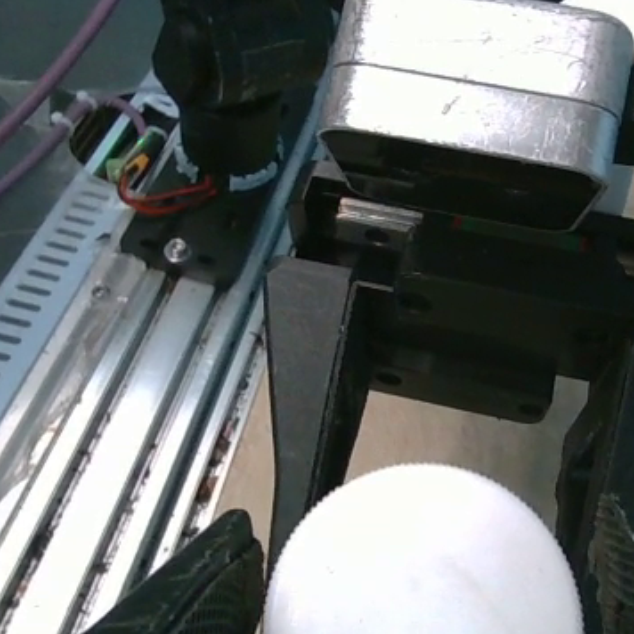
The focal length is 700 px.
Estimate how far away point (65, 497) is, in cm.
33.3
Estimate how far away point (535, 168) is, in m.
0.094
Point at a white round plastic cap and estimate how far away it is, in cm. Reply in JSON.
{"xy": [424, 604], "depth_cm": 8.3}
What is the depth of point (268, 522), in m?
0.347
